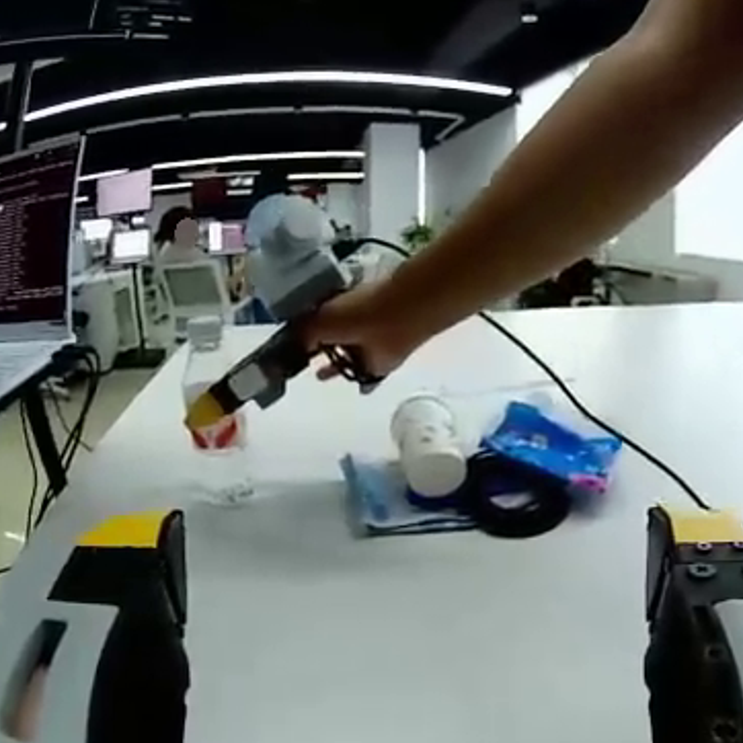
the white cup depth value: 37.6 centimeters
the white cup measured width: 5.3 centimeters
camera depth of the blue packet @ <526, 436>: 42.4 centimeters
